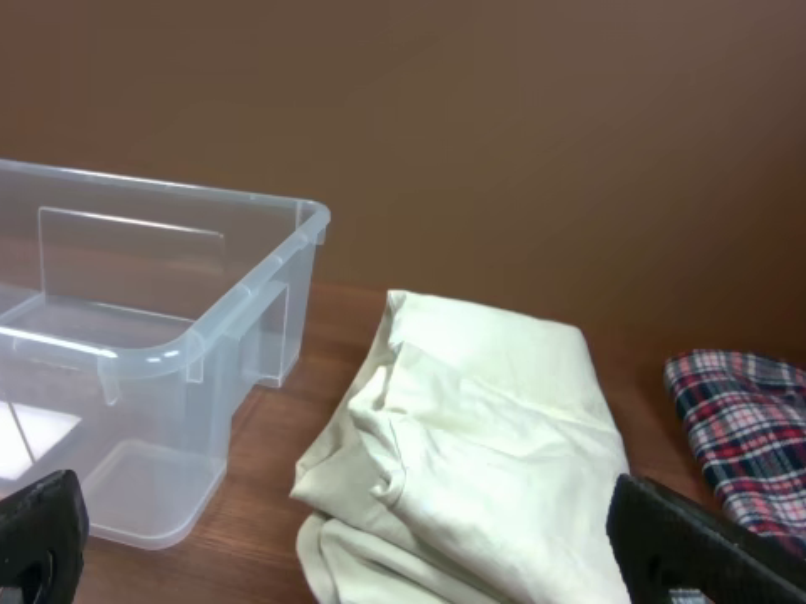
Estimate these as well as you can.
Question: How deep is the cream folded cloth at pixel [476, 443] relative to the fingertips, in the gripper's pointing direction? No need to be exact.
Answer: 16 centimeters ahead.

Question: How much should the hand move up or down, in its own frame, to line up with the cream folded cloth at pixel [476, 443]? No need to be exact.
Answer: Move the gripper 12 centimeters down.

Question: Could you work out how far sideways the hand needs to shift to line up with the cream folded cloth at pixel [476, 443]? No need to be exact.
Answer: 6 centimeters right, more or less.

